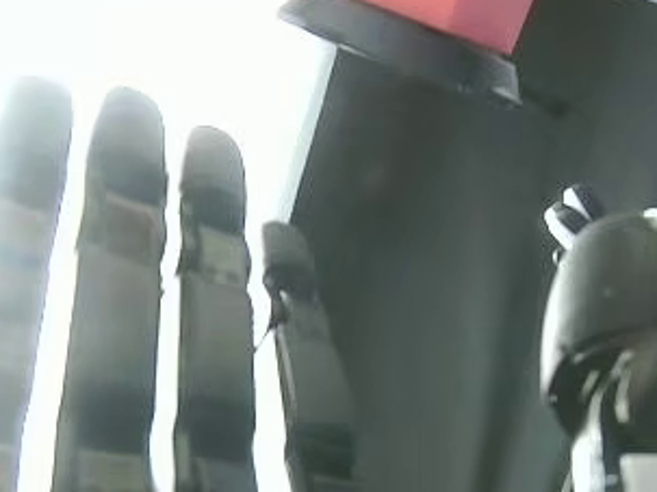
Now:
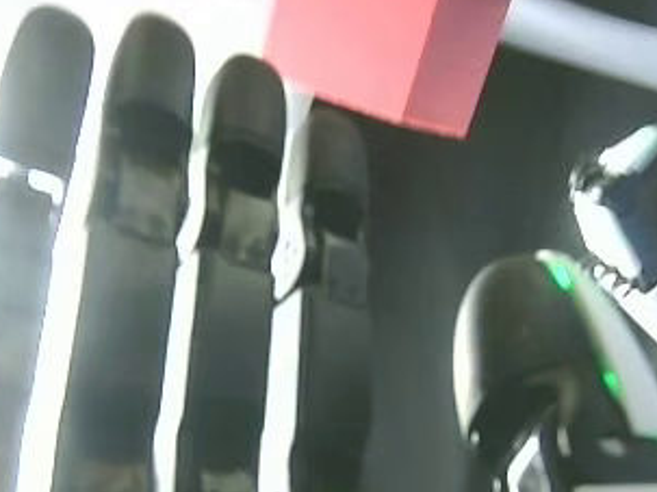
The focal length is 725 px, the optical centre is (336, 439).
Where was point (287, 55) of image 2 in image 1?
out of view
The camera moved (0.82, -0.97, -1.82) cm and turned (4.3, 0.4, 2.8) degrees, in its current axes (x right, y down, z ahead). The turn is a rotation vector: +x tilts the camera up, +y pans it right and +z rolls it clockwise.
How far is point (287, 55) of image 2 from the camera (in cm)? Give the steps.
Match in image 1: out of view, so can't triangulate
Estimated depth ≈ 42.9 cm
